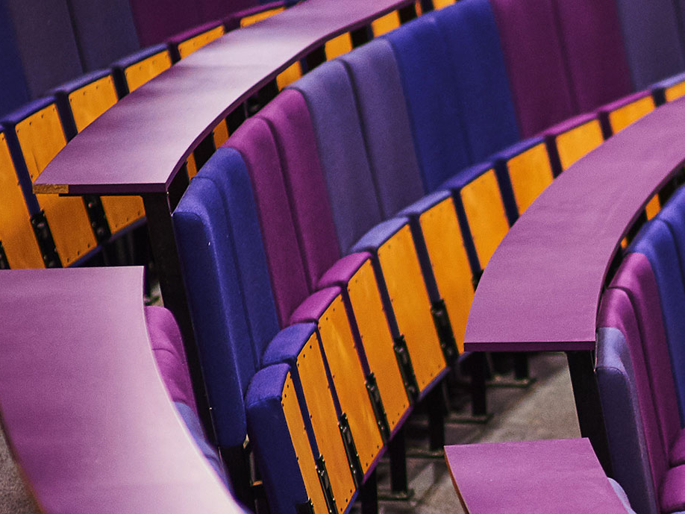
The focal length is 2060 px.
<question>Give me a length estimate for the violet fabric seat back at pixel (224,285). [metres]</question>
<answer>0.70 m.</answer>
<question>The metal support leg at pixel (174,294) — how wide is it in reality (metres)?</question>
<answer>0.05 m.</answer>
